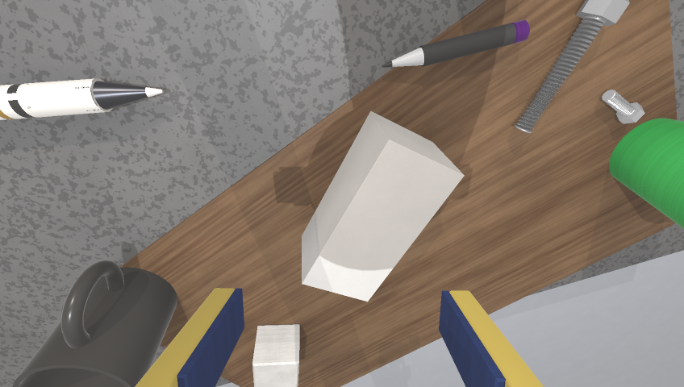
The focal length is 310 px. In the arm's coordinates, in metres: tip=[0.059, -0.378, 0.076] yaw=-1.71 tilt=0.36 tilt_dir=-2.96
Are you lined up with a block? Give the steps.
Block: at (374, 208)
Where the gripper would land: (321, 149)
Offset right in the picture ≈ 0.028 m
Offset up in the picture ≈ -0.016 m
Picture right, in the arm's axes = (cos(yaw), sin(yaw)) = (cos(-1.71), sin(-1.71)) = (-0.139, -0.990)
Picture up, in the arm's axes = (-sin(yaw), cos(yaw)) = (0.990, -0.139)
Move = offset right × picture right + offset up × picture up = 0.028 × (-0.139, -0.990) + (-0.016) × (0.990, -0.139) = (-0.020, -0.025) m
Goal = tip + move = (0.059, -0.378) + (-0.020, -0.025) = (0.039, -0.403) m
Distance to move = √((-0.020)² + (-0.025)²) = 0.032 m
Lined up (within 0.02 m)? 0.032 ≥ 0.02, so no
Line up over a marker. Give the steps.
Marker: at (464, 45)
Where the gripper would land: (321, 149)
Offset right in the picture ≈ 0.082 m
Offset up in the picture ≈ 0.065 m
Picture right, in the arm's axes = (cos(yaw), sin(yaw)) = (cos(-1.71), sin(-1.71)) = (-0.139, -0.990)
Picture up, in the arm's axes = (-sin(yaw), cos(yaw)) = (0.990, -0.139)
Move = offset right × picture right + offset up × picture up = 0.082 × (-0.139, -0.990) + 0.065 × (0.990, -0.139) = (0.053, -0.090) m
Goal = tip + move = (0.059, -0.378) + (0.053, -0.090) = (0.112, -0.468) m
Distance to move = √(0.053² + (-0.090)²) = 0.104 m
Lined up before the move (within 0.02 m)? 0.104 ≥ 0.02, so no
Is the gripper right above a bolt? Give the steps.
Bolt: at (572, 52)
Where the gripper would land: (321, 149)
Offset right in the picture ≈ 0.150 m
Offset up in the picture ≈ 0.061 m
Picture right, in the arm's axes = (cos(yaw), sin(yaw)) = (cos(-1.71), sin(-1.71)) = (-0.139, -0.990)
Picture up, in the arm's axes = (-sin(yaw), cos(yaw)) = (0.990, -0.139)
Move = offset right × picture right + offset up × picture up = 0.150 × (-0.139, -0.990) + 0.061 × (0.990, -0.139) = (0.040, -0.157) m
Goal = tip + move = (0.059, -0.378) + (0.040, -0.157) = (0.099, -0.535) m
Distance to move = √(0.040² + (-0.157)²) = 0.162 m
Lined up (within 0.02 m)? 0.162 ≥ 0.02, so no
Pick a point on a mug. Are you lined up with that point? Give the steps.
Mug: at (110, 333)
Where the gripper would land: (321, 149)
Offset right in the picture ≈ -0.142 m
Offset up in the picture ≈ -0.100 m
Picture right, in the arm's axes = (cos(yaw), sin(yaw)) = (cos(-1.71), sin(-1.71)) = (-0.139, -0.990)
Picture up, in the arm's axes = (-sin(yaw), cos(yaw)) = (0.990, -0.139)
Move = offset right × picture right + offset up × picture up = -0.142 × (-0.139, -0.990) + (-0.100) × (0.990, -0.139) = (-0.079, 0.154) m
Goal = tip + move = (0.059, -0.378) + (-0.079, 0.154) = (-0.020, -0.224) m
Distance to move = √((-0.079)² + 0.154²) = 0.173 m
Lined up (within 0.02 m)? 0.173 ≥ 0.02, so no
